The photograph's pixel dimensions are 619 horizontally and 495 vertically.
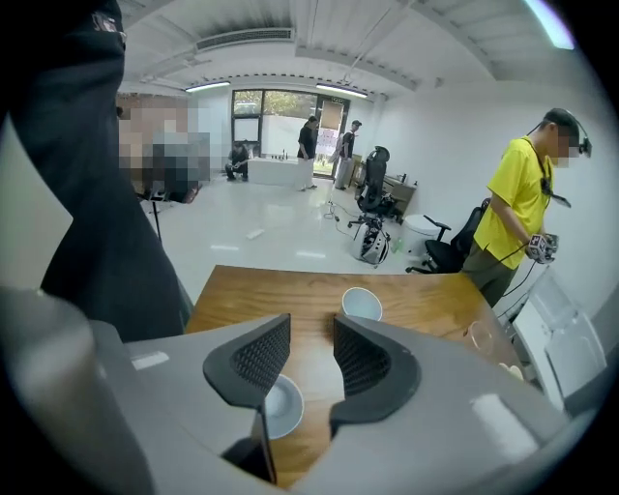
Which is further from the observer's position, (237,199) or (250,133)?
(250,133)

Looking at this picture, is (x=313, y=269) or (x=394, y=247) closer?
(x=313, y=269)

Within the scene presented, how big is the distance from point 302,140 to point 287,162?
0.663 metres

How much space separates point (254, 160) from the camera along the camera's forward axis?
3.044m

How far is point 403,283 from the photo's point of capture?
395 mm

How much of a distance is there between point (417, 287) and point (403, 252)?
5.515 ft

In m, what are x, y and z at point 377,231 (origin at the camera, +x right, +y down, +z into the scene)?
(0.724, -0.132, 1.505)

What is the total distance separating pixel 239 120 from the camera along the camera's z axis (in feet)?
10.888

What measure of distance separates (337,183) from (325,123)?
1952 mm

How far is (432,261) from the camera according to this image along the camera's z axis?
165.2 cm

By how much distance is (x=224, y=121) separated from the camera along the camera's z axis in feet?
10.135

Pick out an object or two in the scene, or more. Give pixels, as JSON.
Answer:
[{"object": "yellow shirt", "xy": [518, 208]}]

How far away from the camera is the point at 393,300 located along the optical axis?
0.344 meters

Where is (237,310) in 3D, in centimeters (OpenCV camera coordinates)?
(-15.6, 14.2, 27.0)

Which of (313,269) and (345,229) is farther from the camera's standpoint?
(345,229)

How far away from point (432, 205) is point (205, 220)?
344.7 centimetres

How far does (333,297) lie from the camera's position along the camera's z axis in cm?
33.5

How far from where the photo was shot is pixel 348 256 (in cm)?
163.1
